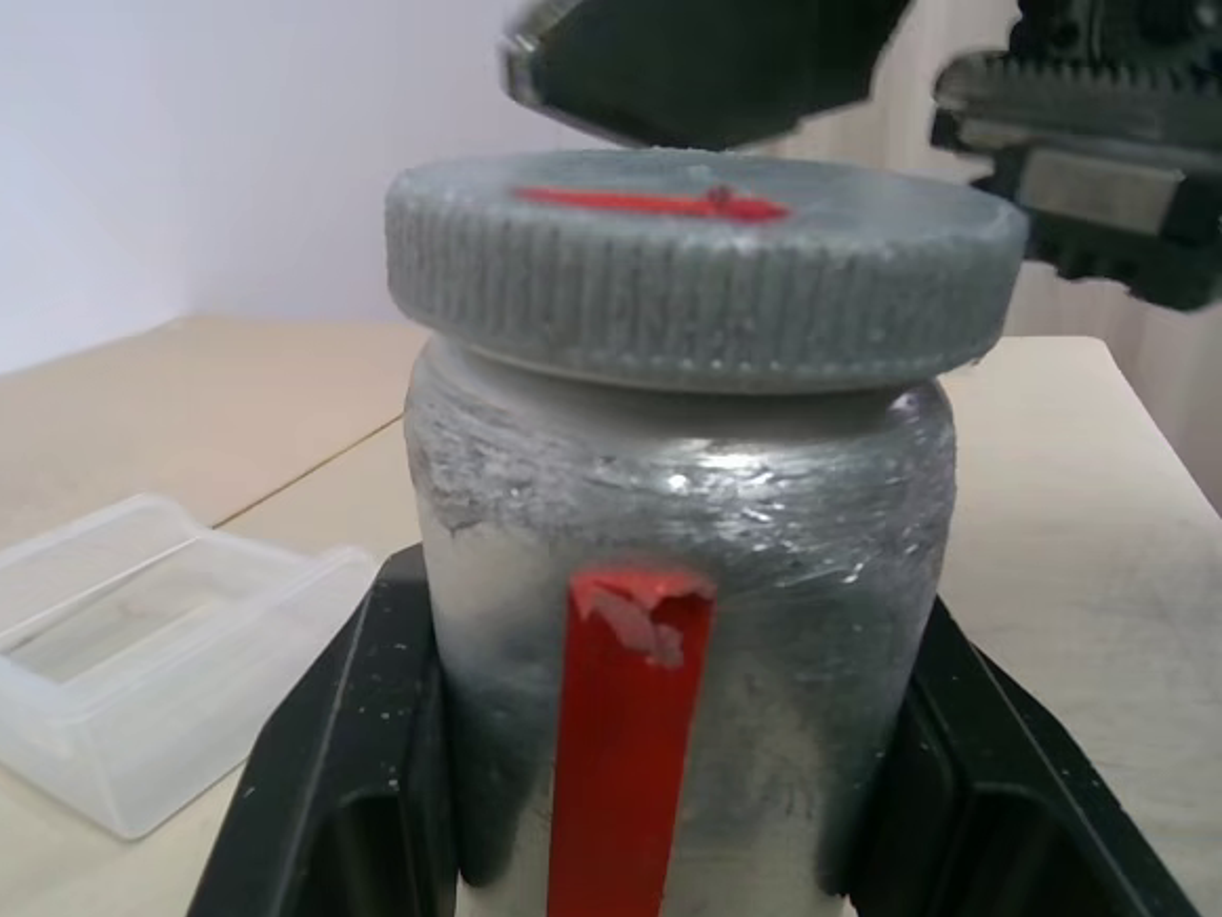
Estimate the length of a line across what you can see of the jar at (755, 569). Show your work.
Real size ~ 3.9 cm
Opposite edges: (429, 579), (940, 564)
Size in the image = sqrt((940 - 429)**2 + (579 - 564)**2) = 511 px
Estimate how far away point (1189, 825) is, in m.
0.181
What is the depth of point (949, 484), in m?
0.062
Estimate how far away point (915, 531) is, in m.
0.059
